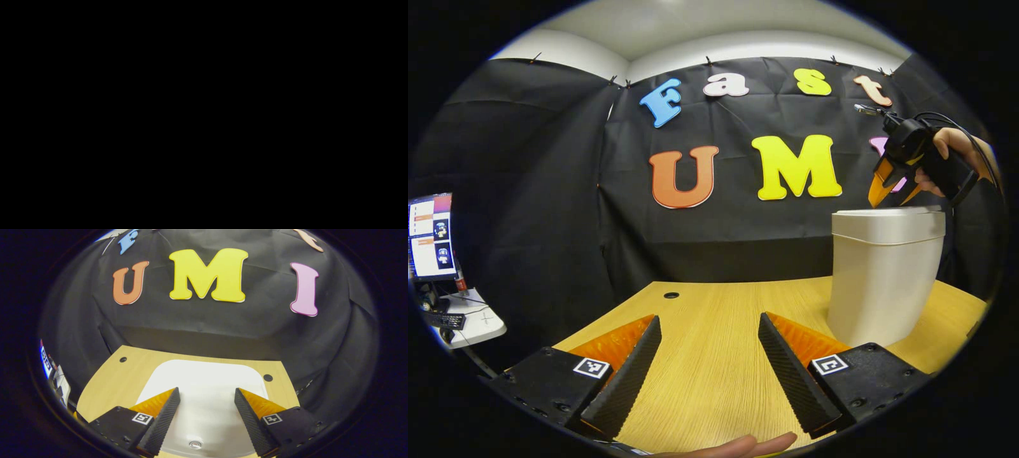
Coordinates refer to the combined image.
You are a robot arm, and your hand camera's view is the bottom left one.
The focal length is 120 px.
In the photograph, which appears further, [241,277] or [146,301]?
[146,301]

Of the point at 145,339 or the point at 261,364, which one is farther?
the point at 145,339

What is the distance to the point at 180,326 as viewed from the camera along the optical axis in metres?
0.547

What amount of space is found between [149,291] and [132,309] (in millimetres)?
168

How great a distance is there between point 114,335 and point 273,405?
38.35 inches

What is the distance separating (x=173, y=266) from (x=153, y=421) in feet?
1.860

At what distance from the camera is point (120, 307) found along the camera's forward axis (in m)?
0.533

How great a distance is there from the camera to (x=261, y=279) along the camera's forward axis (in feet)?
1.115

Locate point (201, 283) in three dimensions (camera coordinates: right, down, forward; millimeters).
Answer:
(-12, -282, 409)

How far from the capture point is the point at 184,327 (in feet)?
1.785

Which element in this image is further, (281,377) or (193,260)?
(281,377)

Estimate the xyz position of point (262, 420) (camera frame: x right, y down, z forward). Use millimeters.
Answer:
(45, 71, 61)

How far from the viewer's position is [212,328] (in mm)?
521

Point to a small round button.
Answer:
[195,444]

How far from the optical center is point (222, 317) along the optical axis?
1.576 ft

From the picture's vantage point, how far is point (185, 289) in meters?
0.437

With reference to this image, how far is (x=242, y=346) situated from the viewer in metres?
0.541

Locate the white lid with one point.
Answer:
(204,393)

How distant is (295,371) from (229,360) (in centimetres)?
48.2
